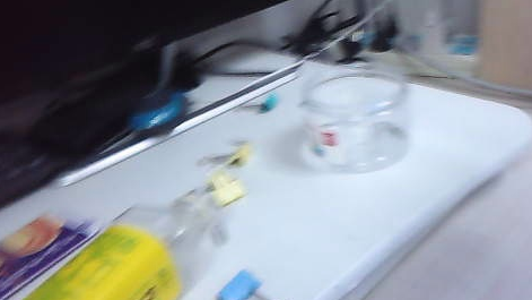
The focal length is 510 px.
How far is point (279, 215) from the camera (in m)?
0.417
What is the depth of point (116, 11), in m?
0.540
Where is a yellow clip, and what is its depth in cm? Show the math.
Location: (226, 188)
Endpoints: (212, 193), (238, 180)
Size in pixels = √((238 - 212)² + (193 - 180)²) = 29 px
Real size ≈ 2.5 cm
Distance = focal length × real size / size in pixels = 510 × 2.5 / 29 = 44.0 cm
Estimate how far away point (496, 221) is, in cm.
46.6
